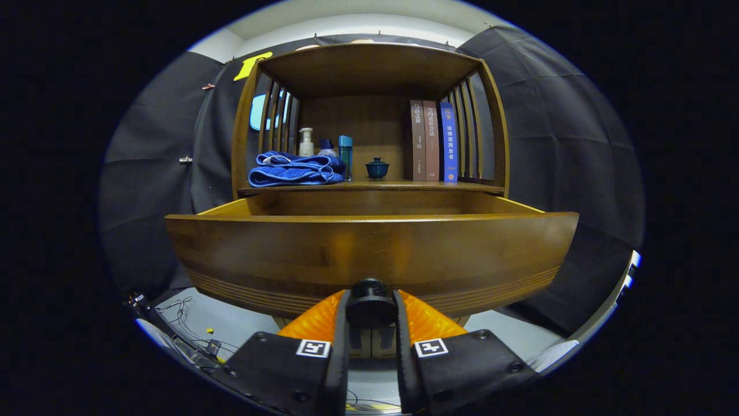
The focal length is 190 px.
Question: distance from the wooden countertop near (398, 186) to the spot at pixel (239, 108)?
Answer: about 0.389 metres

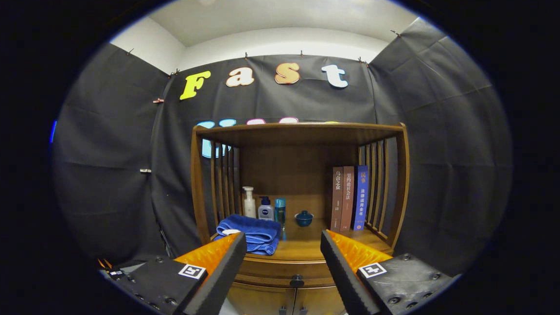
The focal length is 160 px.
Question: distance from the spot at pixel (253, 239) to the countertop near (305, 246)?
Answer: about 0.158 metres

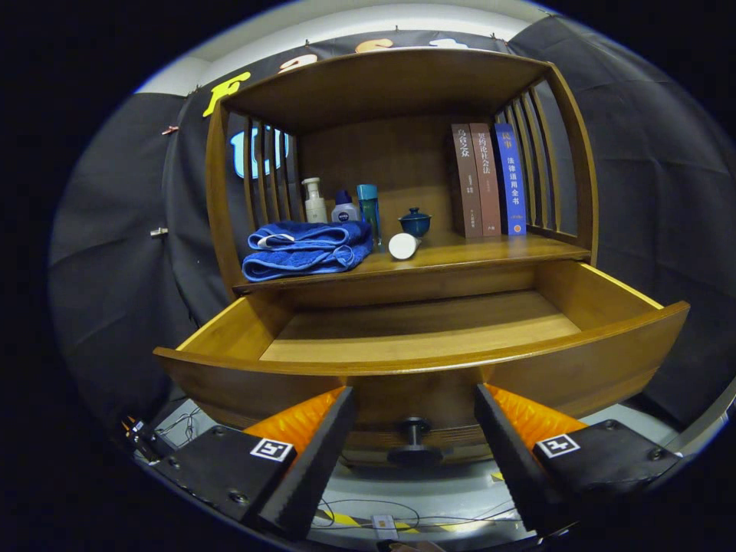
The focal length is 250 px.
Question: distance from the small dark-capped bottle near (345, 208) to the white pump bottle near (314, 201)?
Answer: about 0.070 metres

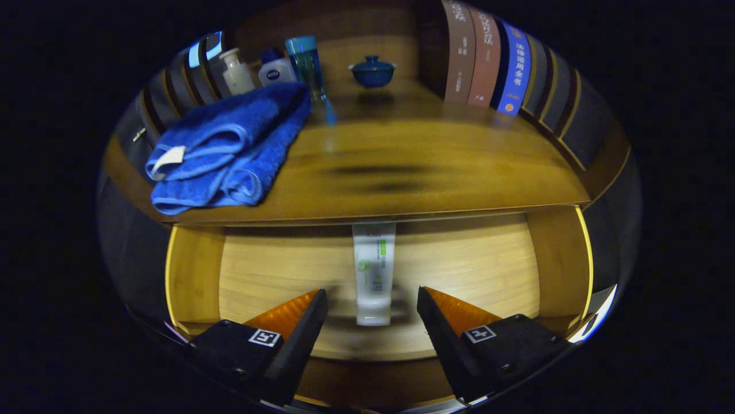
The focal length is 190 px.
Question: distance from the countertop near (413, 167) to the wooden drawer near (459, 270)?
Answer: about 0.161 metres

